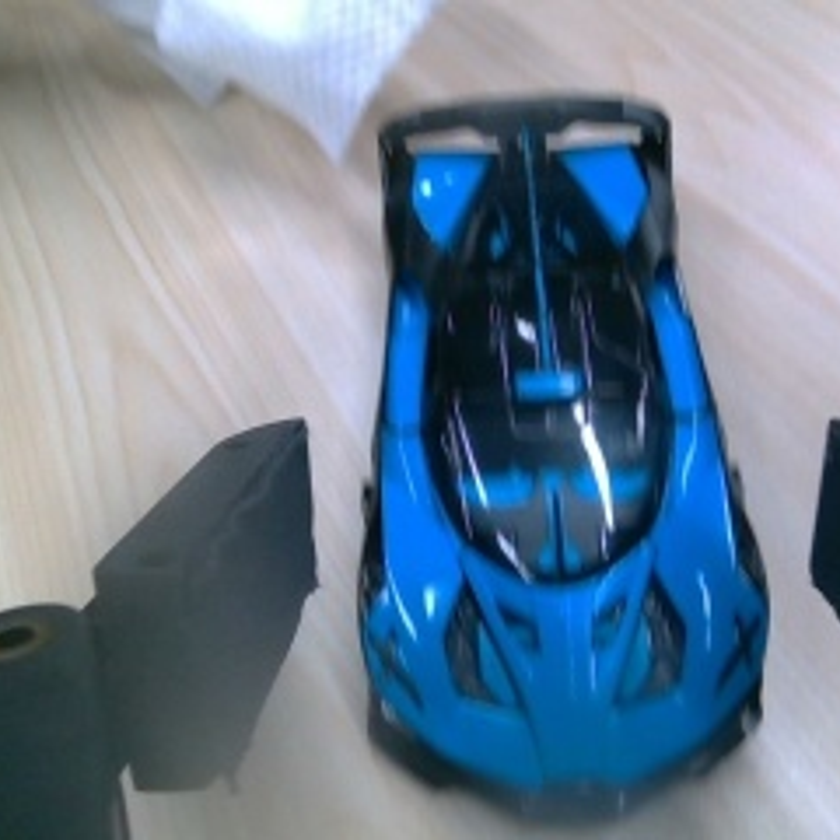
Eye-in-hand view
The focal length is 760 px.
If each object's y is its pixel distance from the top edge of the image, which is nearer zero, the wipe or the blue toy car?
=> The wipe
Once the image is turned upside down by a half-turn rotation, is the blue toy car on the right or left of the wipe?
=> Left
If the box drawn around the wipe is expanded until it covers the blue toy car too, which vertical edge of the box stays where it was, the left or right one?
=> Left
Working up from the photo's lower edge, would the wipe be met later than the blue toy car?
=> Yes
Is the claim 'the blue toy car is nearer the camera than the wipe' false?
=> No
